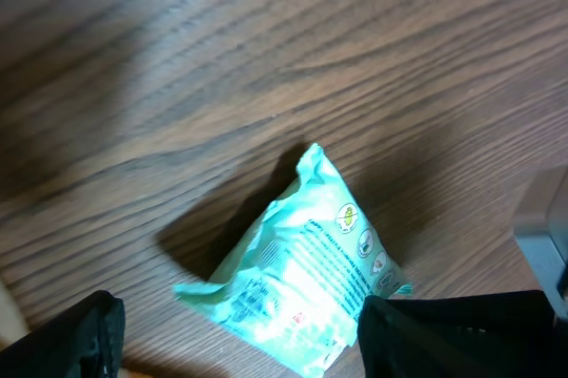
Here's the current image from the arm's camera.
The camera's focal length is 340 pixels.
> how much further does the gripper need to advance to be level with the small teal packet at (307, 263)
3.9 centimeters
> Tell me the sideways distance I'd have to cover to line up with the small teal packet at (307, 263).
right by 2.9 centimeters
